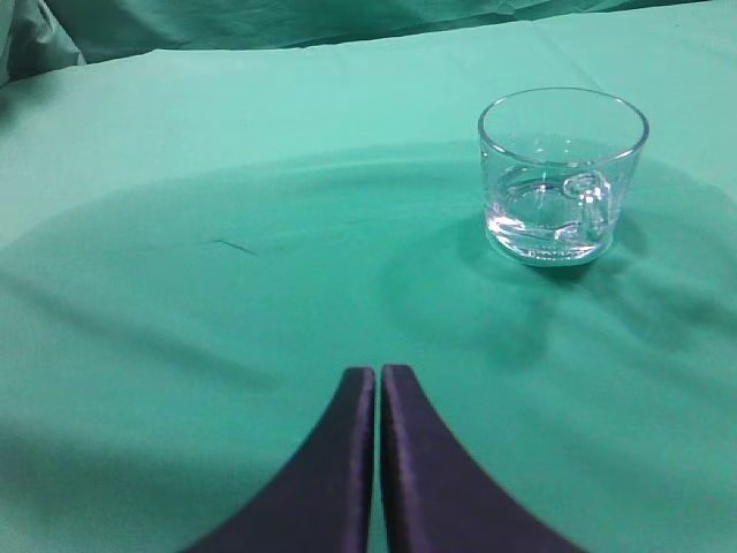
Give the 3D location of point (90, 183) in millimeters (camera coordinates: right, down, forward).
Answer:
(-219, -58, 450)

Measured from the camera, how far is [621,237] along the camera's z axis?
34.8 cm

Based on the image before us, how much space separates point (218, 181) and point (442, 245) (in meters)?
0.189

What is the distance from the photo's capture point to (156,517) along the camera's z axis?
9.43 inches

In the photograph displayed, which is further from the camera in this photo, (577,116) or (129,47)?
(129,47)

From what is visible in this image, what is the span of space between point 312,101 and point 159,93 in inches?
6.37

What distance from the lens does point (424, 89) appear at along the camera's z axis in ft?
1.750

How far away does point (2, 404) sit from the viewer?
290 millimetres

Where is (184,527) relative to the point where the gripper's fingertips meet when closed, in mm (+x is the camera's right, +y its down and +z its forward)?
(-78, 75, 115)

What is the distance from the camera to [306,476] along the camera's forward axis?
7.7 centimetres

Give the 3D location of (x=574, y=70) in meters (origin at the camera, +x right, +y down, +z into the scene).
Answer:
(0.193, -0.175, 0.535)

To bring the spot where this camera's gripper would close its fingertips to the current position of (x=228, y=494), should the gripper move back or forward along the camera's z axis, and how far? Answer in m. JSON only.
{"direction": "forward", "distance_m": 0.123}

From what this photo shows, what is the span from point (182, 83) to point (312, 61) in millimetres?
136

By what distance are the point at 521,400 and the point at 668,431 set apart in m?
0.062

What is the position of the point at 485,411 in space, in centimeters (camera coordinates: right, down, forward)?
(5.4, 7.1, 26.3)

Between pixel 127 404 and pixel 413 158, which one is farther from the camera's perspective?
pixel 413 158

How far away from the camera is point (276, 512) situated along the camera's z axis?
6.8 centimetres

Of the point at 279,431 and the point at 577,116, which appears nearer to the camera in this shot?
the point at 279,431

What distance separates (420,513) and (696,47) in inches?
24.21

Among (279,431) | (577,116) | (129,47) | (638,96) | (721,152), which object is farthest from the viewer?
(129,47)

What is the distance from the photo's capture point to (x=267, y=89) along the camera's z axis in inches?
22.05

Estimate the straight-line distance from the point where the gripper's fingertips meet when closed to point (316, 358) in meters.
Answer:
0.180

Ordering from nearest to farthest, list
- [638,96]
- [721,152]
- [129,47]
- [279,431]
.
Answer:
[279,431]
[721,152]
[638,96]
[129,47]

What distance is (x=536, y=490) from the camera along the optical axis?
0.232 meters

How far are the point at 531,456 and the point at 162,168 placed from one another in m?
0.356

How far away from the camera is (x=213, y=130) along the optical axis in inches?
19.89

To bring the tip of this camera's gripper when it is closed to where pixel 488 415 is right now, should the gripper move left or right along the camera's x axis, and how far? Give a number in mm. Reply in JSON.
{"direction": "right", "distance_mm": 53}
